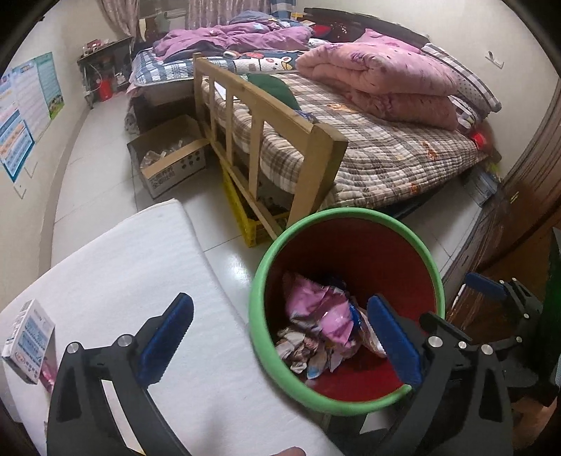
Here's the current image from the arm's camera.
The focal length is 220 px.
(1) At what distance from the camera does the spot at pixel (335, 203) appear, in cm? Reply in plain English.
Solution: The range from the camera to the spot at pixel (335, 203) is 31.5 cm.
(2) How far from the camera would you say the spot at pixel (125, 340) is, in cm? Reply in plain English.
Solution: In this image, the depth of the spot at pixel (125, 340) is roughly 6.2 cm.
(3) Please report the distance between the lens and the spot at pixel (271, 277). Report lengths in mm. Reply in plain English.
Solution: Measured from the camera, the spot at pixel (271, 277) is 250 mm away.
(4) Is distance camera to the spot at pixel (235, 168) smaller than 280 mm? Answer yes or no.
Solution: no
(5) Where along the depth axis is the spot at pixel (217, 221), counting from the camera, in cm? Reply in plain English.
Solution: The distance from the camera to the spot at pixel (217, 221) is 81.5 cm.
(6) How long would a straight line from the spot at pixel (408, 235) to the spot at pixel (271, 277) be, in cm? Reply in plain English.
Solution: The 3D distance between the spot at pixel (408, 235) and the spot at pixel (271, 277) comes to 19.0 cm.
